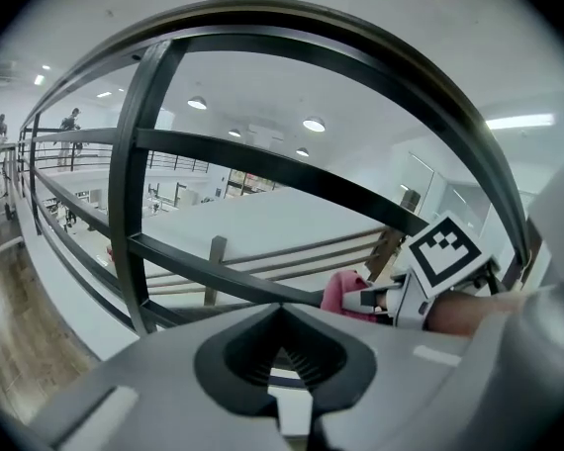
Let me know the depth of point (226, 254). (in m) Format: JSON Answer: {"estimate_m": 1.77}
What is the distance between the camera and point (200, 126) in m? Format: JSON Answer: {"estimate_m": 5.01}
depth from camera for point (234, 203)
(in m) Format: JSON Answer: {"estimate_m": 1.62}
